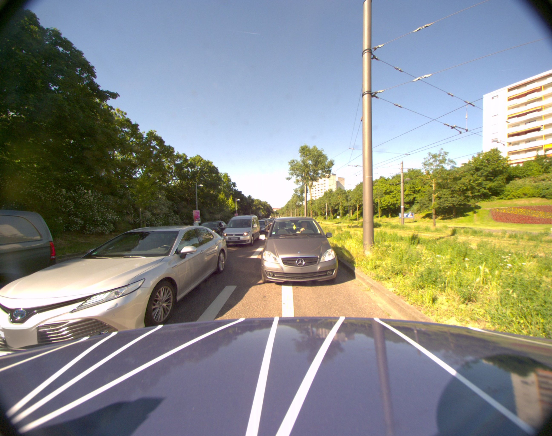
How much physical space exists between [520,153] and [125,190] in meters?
98.6

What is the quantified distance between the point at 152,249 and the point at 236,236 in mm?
6021

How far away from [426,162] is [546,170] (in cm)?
3880

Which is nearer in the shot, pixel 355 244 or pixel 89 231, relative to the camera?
pixel 355 244

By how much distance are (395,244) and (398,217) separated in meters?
44.6

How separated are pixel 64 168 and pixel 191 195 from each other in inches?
850

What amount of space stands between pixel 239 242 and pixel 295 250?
6.40 meters

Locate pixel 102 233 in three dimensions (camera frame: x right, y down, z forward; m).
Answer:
(-13.27, 0.98, 14.77)

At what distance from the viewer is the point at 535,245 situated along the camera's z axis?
9.84 metres

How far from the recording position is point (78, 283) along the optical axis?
2.65m

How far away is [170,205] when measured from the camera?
26620 mm

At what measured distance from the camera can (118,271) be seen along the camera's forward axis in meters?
2.96

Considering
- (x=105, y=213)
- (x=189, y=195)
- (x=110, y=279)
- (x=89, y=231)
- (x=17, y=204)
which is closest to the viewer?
(x=110, y=279)

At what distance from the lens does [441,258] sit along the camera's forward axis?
567 centimetres

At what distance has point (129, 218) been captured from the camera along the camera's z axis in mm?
19512

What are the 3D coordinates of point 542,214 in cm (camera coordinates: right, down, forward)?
(3746, -82, 2738)

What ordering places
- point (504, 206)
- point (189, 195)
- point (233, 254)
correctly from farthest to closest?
point (504, 206) → point (189, 195) → point (233, 254)

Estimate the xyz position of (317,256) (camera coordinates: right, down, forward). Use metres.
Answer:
(0.90, 0.80, 4.30)

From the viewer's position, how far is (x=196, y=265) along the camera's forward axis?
4.14 m

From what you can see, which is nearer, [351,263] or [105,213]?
[351,263]

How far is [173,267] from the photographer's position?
132 inches

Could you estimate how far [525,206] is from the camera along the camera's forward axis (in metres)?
30.7

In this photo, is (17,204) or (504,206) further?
(504,206)
